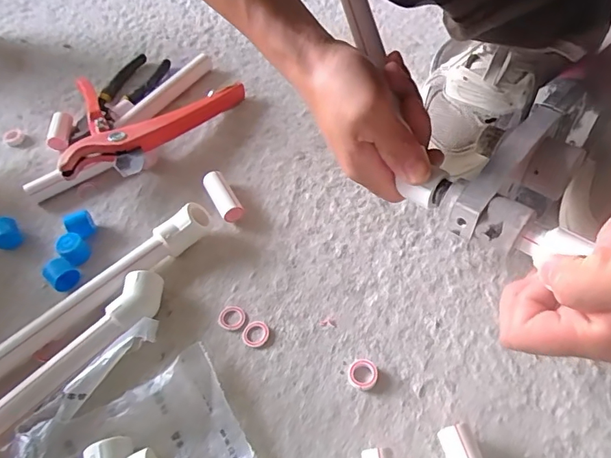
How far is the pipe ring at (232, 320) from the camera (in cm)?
37.1
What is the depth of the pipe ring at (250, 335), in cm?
36.2
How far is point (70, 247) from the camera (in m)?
0.397
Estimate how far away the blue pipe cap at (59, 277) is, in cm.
39.3
